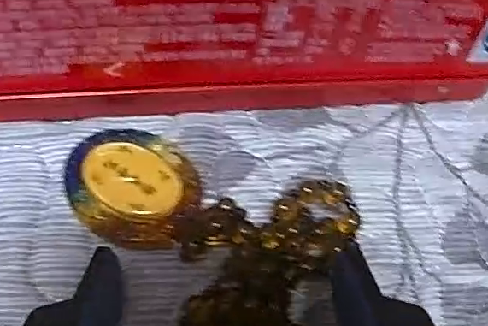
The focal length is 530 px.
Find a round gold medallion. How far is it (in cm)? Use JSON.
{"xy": [133, 183], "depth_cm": 13.4}
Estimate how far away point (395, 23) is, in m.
0.14
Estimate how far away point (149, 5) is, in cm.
12.4
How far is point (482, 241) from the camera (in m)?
0.14
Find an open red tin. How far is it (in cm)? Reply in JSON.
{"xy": [142, 38], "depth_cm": 13.2}
